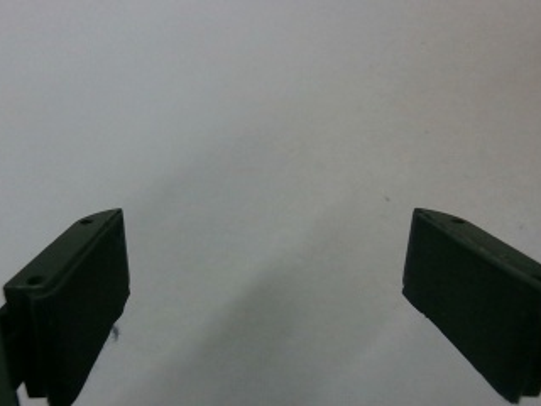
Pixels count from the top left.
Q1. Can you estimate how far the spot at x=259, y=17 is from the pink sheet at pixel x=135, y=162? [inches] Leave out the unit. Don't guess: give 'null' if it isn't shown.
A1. null

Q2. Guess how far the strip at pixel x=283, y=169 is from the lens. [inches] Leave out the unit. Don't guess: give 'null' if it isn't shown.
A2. null

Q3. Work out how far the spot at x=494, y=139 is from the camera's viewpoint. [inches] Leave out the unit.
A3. 7.1

